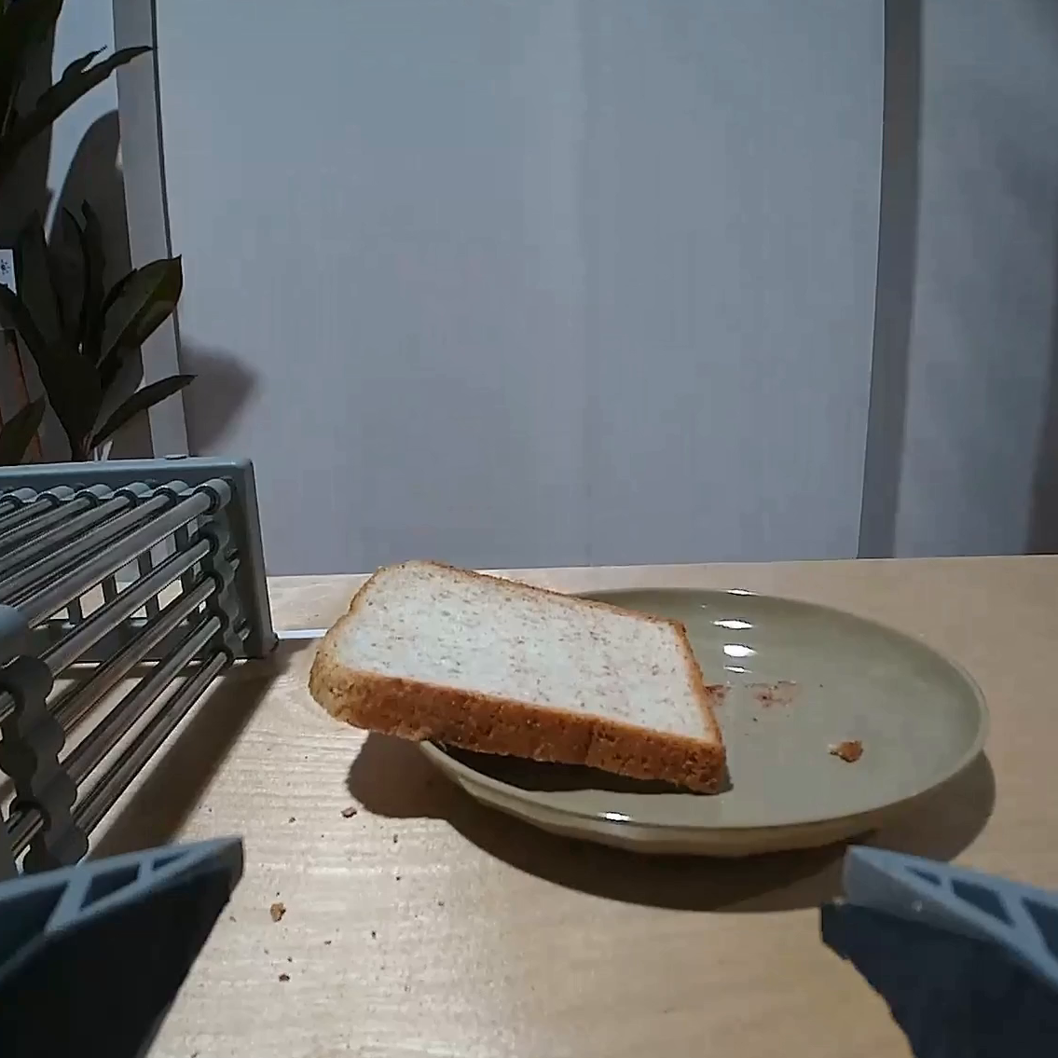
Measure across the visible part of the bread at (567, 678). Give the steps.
Actual size ≈ 12.9 cm
Endpoints: (328, 632), (709, 706)
Size in the image = √((709 − 328)² + (706 − 632)²) = 388 px
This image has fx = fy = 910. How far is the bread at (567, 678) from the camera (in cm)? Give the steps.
Depth = focal length × actual size / size in the image = 910 × 12.9 / 388 = 30.3 cm
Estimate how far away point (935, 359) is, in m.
1.79
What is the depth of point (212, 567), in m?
0.36
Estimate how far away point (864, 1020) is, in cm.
19.5
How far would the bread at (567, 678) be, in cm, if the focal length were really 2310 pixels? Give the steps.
Depth = focal length × actual size / size in the image = 2310 × 12.9 / 388 = 76.8 cm
